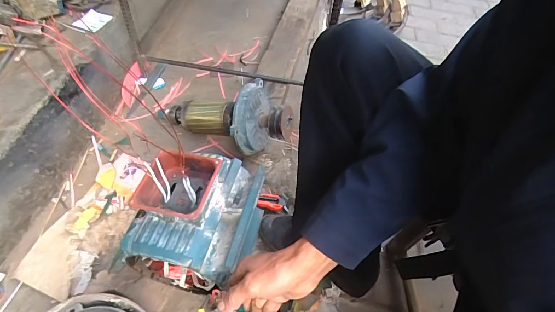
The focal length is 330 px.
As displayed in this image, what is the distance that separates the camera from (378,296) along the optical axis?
80.3 centimetres

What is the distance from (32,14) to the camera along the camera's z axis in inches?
30.29

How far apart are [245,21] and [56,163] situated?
80.5 centimetres

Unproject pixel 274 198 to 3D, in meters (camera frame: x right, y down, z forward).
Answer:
(-0.007, 0.097, 0.738)

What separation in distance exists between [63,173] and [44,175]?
5.4 cm

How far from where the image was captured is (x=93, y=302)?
521 millimetres

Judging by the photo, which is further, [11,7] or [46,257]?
[11,7]

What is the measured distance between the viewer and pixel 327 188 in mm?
605

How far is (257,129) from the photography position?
2.421 ft

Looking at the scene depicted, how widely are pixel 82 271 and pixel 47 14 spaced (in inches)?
24.27

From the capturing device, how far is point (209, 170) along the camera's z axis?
521mm

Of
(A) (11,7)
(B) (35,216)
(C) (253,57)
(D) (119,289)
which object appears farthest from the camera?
(C) (253,57)

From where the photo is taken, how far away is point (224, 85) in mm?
968

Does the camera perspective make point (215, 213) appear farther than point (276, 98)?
No

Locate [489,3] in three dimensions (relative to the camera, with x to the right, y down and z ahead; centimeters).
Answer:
(131.3, -94.7, 201.3)

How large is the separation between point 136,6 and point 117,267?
2.525ft

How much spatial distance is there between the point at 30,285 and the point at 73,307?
14.4 cm

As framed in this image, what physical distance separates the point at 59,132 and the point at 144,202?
35.8cm

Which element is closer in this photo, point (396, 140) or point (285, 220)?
point (396, 140)

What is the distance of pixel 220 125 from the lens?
0.755m

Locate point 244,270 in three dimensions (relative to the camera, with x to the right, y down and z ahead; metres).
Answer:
(-0.043, 0.150, 0.428)

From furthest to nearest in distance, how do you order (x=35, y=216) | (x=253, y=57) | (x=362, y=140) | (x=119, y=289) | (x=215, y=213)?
(x=253, y=57), (x=35, y=216), (x=119, y=289), (x=215, y=213), (x=362, y=140)

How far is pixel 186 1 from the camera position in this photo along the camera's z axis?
3.984 feet
